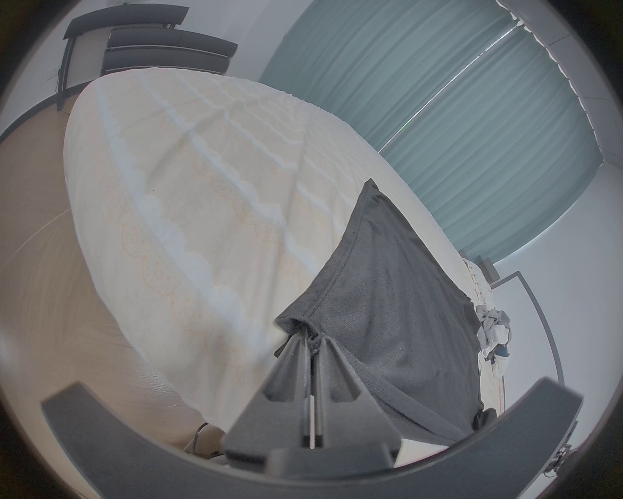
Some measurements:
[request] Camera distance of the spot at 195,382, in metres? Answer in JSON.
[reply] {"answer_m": 0.064}
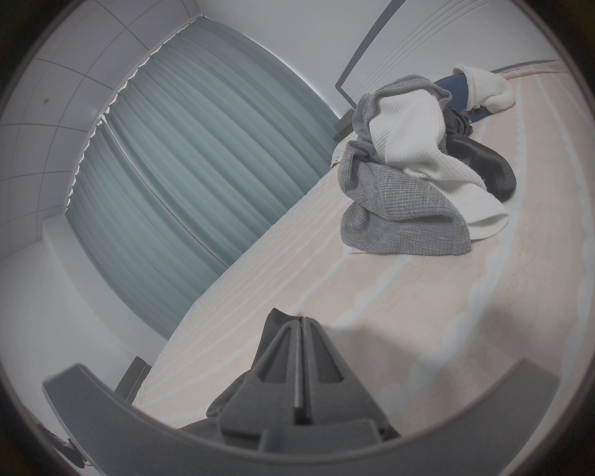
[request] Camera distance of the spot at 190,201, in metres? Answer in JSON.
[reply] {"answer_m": 1.266}
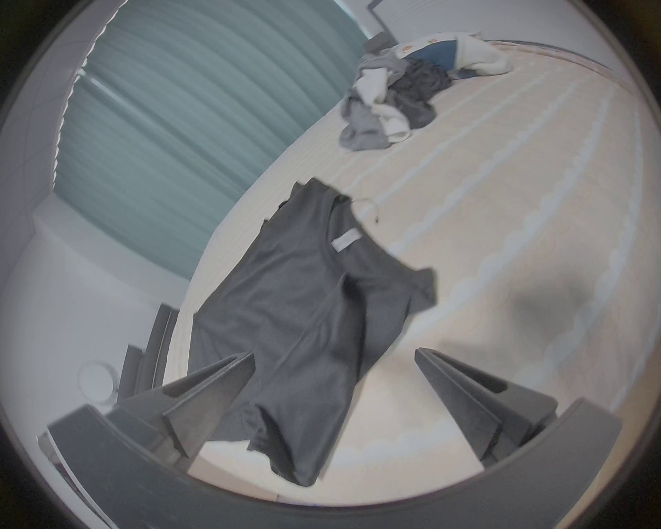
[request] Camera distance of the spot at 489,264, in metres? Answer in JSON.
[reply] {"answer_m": 0.110}
